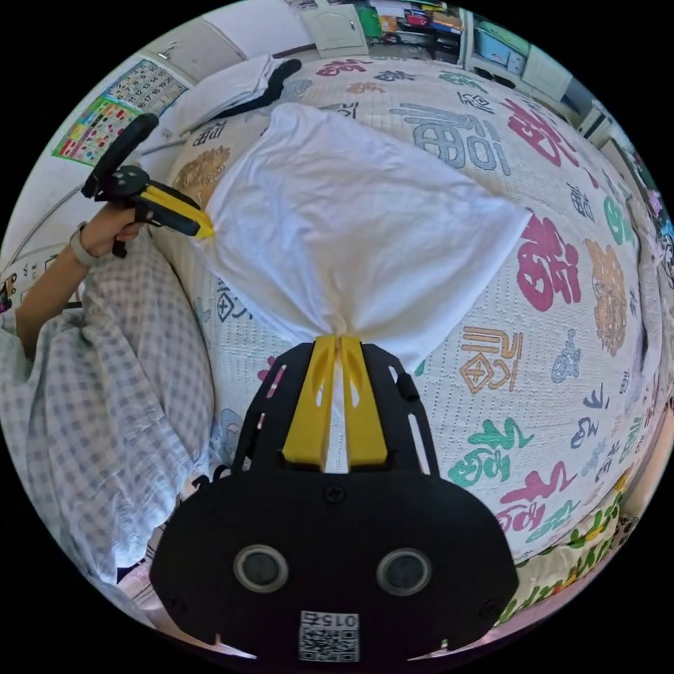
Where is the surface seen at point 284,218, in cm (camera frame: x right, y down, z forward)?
(-4.7, -11.5, 16.2)

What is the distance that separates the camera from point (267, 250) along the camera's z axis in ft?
0.568

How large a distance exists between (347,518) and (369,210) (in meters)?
0.186

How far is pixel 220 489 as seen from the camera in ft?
0.136

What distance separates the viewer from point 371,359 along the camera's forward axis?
0.097m

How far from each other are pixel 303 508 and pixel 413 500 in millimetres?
30

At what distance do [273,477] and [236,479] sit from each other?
12 millimetres

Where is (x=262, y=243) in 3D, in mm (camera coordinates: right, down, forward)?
(-70, -96, 173)

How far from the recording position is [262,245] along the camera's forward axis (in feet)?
0.571

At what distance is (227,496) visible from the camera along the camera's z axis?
40 mm

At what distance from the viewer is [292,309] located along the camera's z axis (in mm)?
172

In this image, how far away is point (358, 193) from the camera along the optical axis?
0.465 feet

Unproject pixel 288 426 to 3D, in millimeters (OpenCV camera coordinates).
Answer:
(-17, 32, 67)

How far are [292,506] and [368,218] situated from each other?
18.1 centimetres

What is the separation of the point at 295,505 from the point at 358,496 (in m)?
0.017

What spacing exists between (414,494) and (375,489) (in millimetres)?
11

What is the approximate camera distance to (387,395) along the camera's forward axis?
0.257 ft

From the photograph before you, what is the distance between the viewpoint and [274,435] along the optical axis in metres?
0.064
